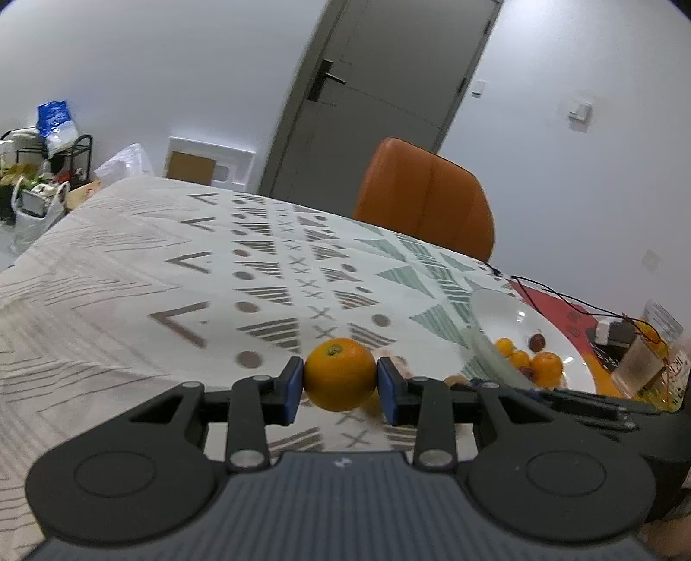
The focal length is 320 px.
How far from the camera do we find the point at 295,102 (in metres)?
1.385

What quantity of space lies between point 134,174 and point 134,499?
154.2cm

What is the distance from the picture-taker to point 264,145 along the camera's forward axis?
58.30 inches

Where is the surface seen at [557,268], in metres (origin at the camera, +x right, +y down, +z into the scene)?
(0.750, -0.071, 0.940)

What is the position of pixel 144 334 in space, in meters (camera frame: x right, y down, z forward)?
(-0.133, 0.031, 0.184)

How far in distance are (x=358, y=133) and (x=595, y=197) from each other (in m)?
1.183

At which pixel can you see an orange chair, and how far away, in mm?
(426, 201), 842 mm

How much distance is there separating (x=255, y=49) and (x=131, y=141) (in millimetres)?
774

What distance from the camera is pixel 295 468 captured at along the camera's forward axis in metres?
0.057

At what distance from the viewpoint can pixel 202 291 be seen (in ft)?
0.793

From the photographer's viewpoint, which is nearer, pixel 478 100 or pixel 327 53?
pixel 327 53

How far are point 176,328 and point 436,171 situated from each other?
2.668ft

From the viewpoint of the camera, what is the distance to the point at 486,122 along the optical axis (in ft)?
4.356

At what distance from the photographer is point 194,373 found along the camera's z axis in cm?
18.3

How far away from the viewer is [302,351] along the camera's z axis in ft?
0.789

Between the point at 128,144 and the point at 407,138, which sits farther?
the point at 407,138

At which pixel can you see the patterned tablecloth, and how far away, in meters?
[130,281], 0.218 meters

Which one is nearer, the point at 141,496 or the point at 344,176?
the point at 141,496

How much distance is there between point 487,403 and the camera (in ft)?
0.271
